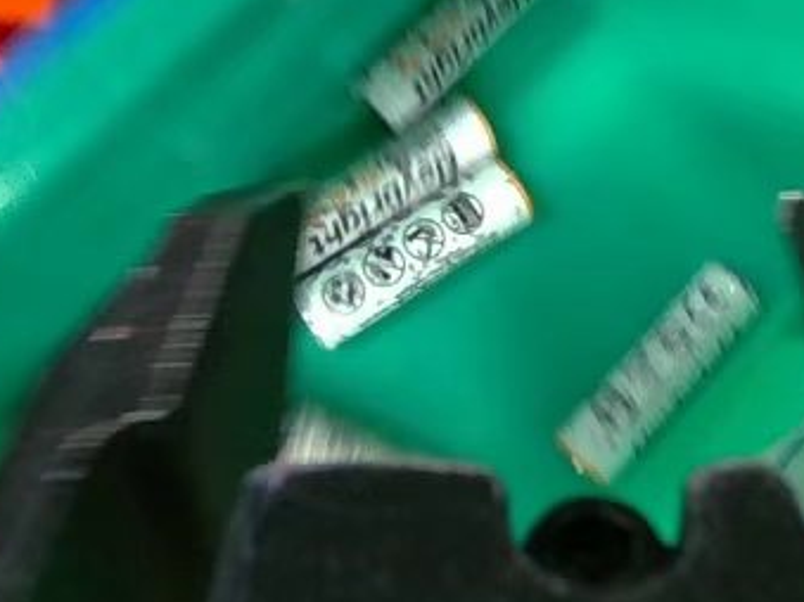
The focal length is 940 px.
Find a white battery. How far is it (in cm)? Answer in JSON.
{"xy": [710, 316], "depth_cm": 19.5}
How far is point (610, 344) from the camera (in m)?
0.198
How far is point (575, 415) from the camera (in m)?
0.195
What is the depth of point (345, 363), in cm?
19.5
